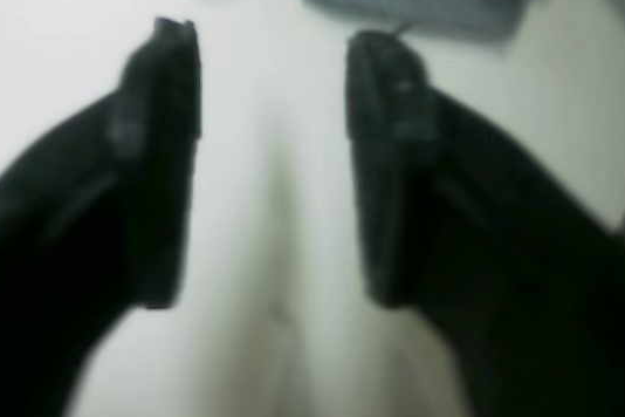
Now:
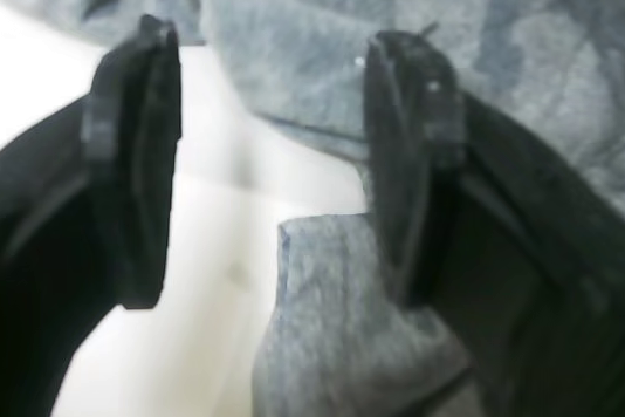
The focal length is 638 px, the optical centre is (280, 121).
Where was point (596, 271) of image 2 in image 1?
on the gripper
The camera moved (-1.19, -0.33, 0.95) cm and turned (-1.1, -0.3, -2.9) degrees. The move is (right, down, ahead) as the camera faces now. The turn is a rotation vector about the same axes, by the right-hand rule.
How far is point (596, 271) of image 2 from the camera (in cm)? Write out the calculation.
Match in image 1: it moves with the camera, so can't triangulate
Depth ~ 6.2 cm
